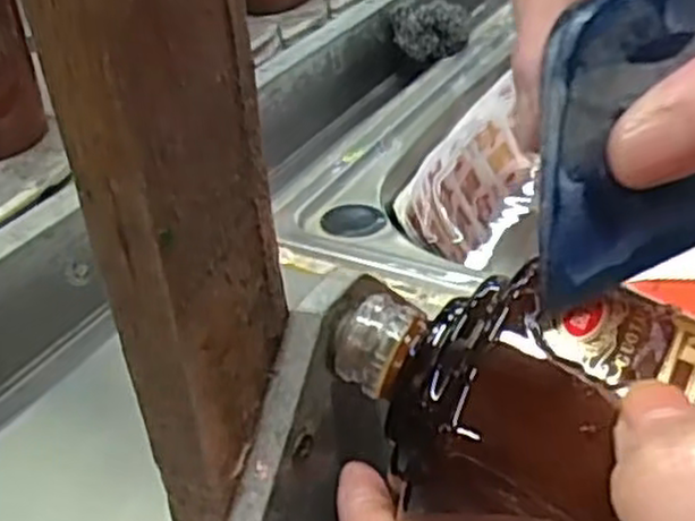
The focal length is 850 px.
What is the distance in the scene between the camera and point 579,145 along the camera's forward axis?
6.54 inches

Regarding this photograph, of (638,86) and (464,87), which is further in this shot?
(464,87)

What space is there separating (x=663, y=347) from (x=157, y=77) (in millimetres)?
117

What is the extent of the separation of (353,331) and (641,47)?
0.097m

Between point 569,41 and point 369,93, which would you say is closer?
point 569,41

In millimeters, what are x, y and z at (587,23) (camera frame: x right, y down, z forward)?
(46, -45, 162)

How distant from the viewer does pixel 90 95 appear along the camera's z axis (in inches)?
5.89

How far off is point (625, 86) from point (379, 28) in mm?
558

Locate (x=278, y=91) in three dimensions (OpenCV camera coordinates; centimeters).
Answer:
(-4.9, -12.0, 59.6)

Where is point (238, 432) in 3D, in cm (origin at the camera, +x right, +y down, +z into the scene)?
(-2.6, 4.2, 20.5)

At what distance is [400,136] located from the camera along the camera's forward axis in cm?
58.8

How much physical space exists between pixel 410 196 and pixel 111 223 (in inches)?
16.20

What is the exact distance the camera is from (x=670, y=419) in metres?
0.149

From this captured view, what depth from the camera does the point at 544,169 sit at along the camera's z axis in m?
0.167

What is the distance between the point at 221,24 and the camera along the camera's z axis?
0.167 metres

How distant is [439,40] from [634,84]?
0.553 m

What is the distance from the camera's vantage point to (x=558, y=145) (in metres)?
0.164

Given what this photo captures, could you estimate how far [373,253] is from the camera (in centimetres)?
46.1

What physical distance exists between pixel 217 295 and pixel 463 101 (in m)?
0.505

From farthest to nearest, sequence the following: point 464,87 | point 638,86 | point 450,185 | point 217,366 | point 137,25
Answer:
point 464,87 → point 450,185 → point 217,366 → point 638,86 → point 137,25

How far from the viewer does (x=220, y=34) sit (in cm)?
16.8

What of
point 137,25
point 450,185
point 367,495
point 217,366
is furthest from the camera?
point 450,185

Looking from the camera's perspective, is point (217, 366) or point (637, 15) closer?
point (637, 15)
